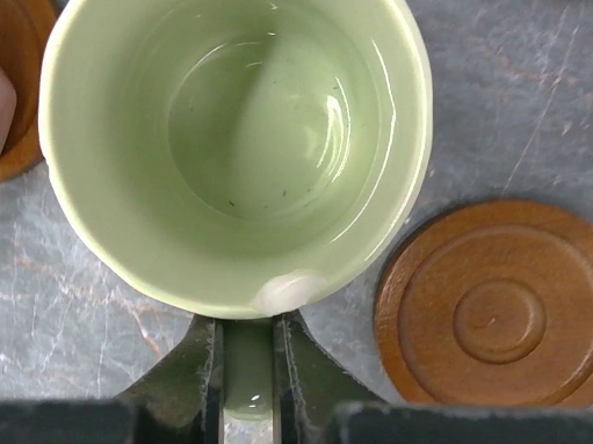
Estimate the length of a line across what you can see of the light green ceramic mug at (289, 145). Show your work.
Physical size ≈ 8.6 cm
Opposite edges: (41, 145), (429, 145)
Size in the image = 429 - 41 = 388 px
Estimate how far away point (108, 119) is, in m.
0.124
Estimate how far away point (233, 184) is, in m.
0.157
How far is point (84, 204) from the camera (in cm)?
11.9
